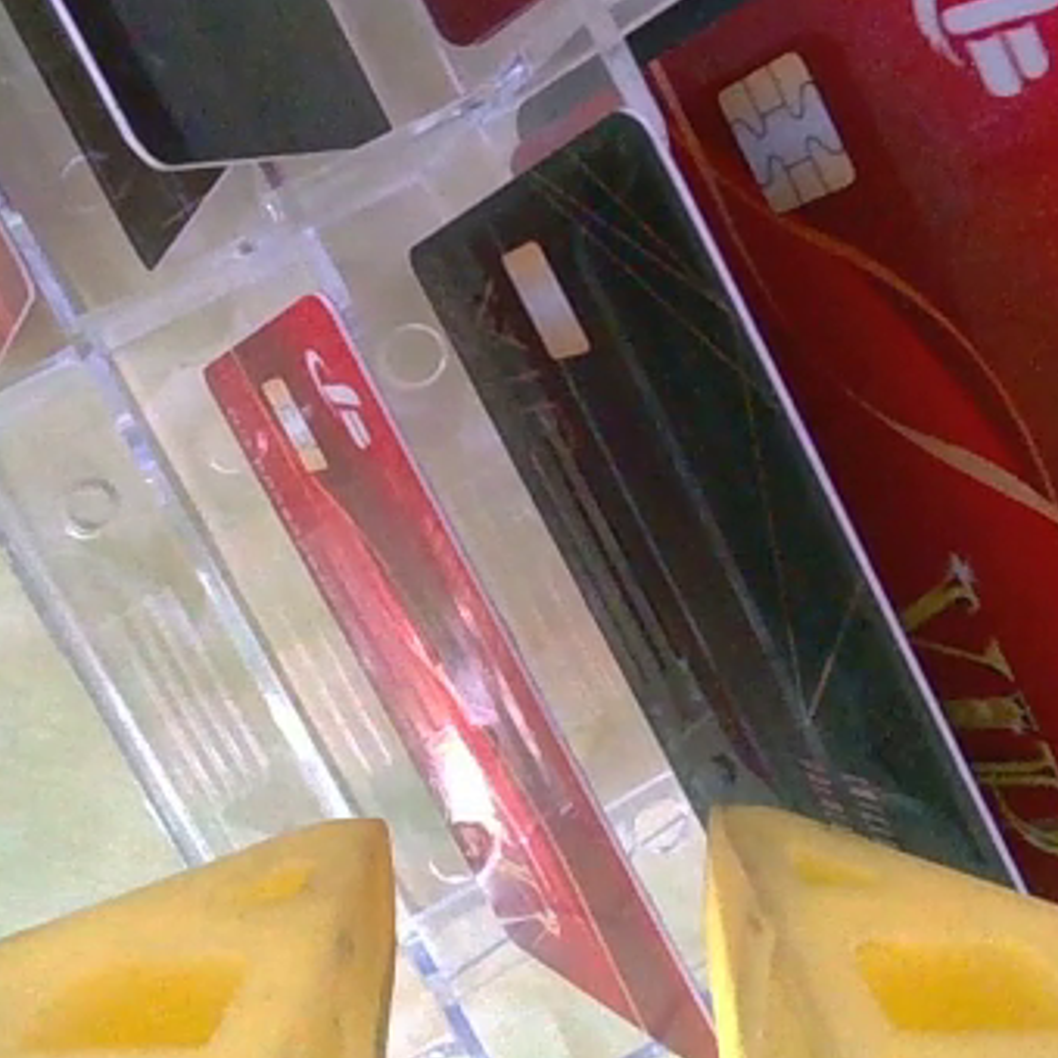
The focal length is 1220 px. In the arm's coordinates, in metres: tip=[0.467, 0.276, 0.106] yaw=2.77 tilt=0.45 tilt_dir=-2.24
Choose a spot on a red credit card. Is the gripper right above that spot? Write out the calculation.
Red credit card: at (944, 147)
Where the gripper would land: (521, 795)
Gap right in the picture ≈ 0.027 m
Gap up in the picture ≈ 0.054 m
Picture right, in the arm's axes = (cos(yaw), sin(yaw)) = (cos(2.77), sin(2.77)) = (-0.932, 0.363)
Picture up, in the arm's axes = (-sin(yaw), cos(yaw)) = (-0.363, -0.932)
Move = gap right × picture right + gap up × picture up = 0.027 × (-0.932, 0.363) + 0.054 × (-0.363, -0.932) = (-0.045, -0.041) m
Target = tip + move = (0.467, 0.276) + (-0.045, -0.041) = (0.422, 0.235) m
Length of the move = √((-0.045)² + (-0.041)²) = 0.061 m
Lined up (within 0.02 m)? 0.061 ≥ 0.02, so no
